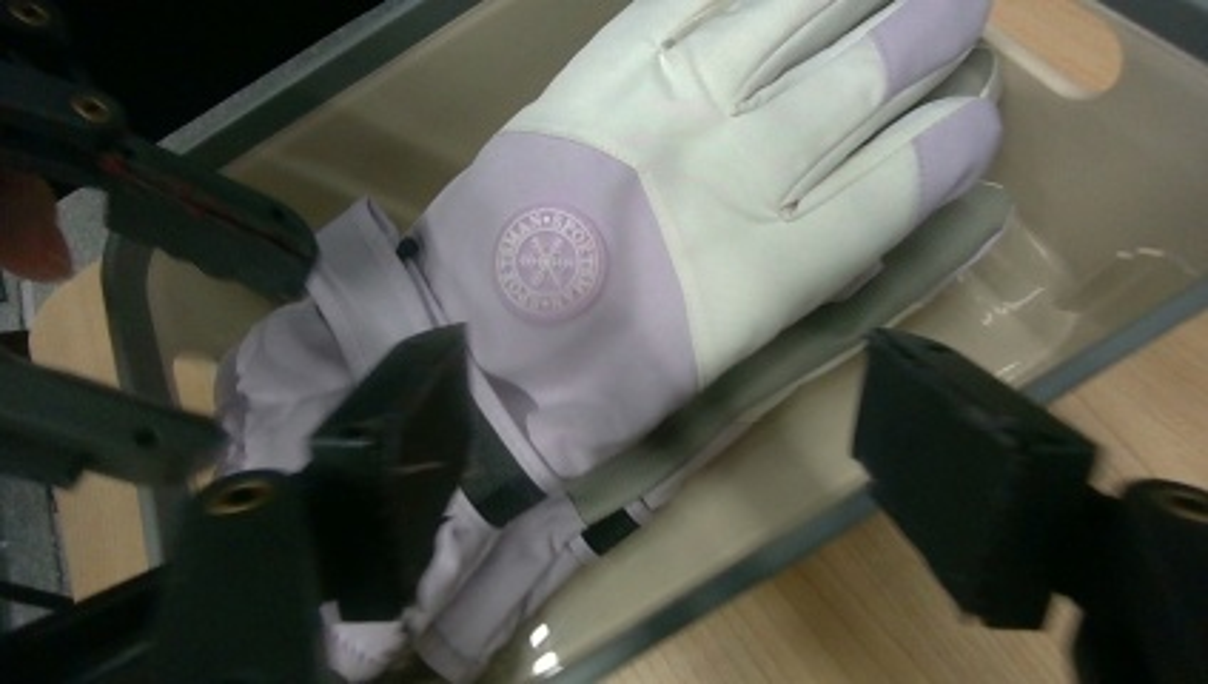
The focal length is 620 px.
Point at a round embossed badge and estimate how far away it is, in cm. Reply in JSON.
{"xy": [551, 263], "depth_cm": 16.0}
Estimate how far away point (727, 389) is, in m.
0.182
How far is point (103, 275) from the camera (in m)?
0.187
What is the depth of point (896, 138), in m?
0.155
